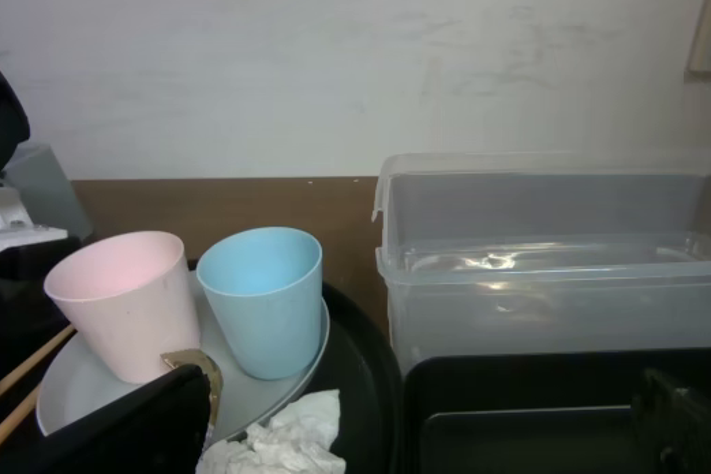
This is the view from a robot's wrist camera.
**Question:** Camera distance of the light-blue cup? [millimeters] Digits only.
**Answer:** 319

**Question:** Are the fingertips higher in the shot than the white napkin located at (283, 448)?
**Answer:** yes

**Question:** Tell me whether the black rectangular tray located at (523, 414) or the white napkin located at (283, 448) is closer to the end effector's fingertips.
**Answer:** white napkin

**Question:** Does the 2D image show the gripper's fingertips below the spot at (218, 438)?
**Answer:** no

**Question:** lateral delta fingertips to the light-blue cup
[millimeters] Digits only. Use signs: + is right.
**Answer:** -115

